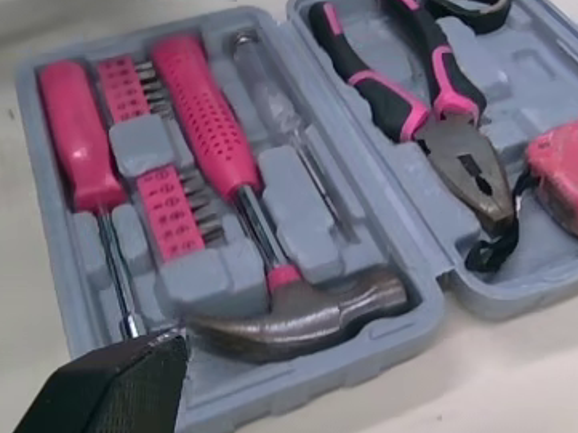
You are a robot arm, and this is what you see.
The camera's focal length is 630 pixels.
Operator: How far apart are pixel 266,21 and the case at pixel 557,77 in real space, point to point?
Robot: Approximately 14.0 cm.
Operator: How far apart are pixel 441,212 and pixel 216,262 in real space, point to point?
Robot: Approximately 8.6 cm.
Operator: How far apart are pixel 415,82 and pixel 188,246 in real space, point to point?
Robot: Approximately 13.4 cm.
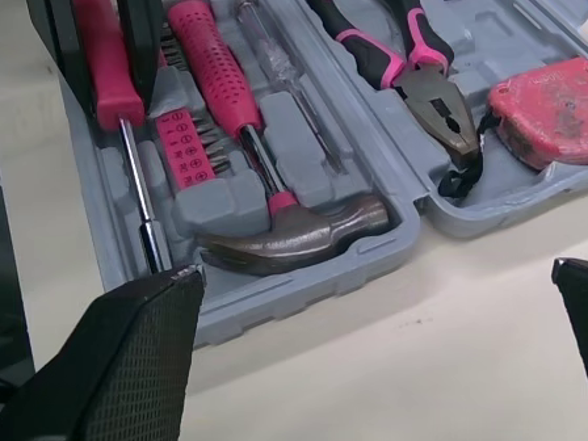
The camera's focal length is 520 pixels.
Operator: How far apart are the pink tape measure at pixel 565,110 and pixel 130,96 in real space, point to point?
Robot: Approximately 19.1 cm.
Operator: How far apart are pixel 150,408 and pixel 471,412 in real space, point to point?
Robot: Approximately 13.5 cm.
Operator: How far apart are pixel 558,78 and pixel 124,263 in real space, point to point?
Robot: Approximately 21.2 cm.
